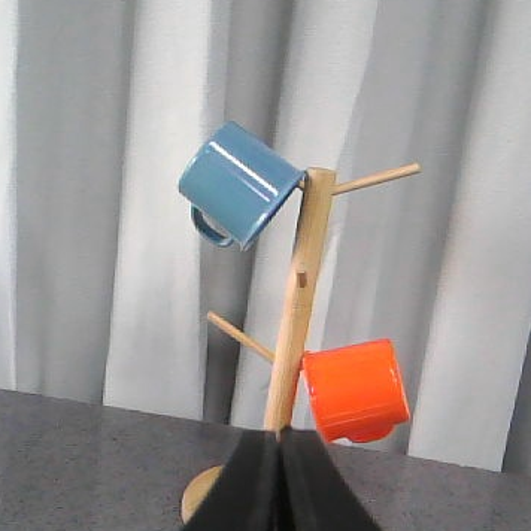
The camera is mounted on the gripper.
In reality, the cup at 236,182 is 68 millimeters wide.
